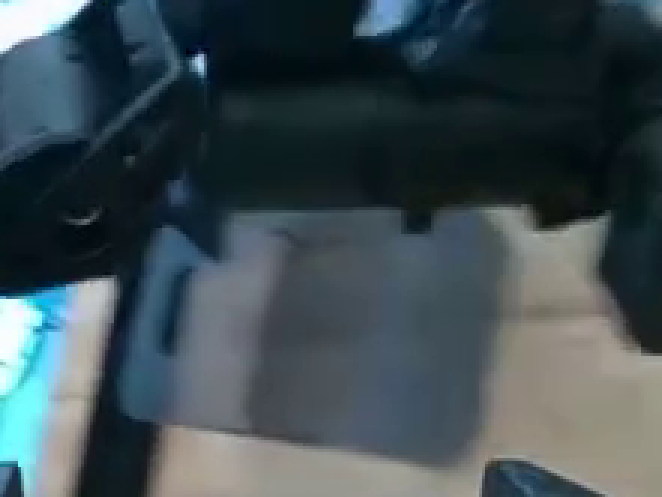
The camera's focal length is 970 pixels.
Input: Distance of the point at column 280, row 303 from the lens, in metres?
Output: About 0.594 metres from the camera.
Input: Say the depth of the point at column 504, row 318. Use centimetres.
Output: Close to 46.7 centimetres.
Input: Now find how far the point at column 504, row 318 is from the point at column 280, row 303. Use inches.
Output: Estimated: 6.6 inches.
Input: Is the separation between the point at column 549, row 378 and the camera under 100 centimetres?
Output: Yep
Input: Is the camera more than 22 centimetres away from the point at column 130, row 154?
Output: Yep
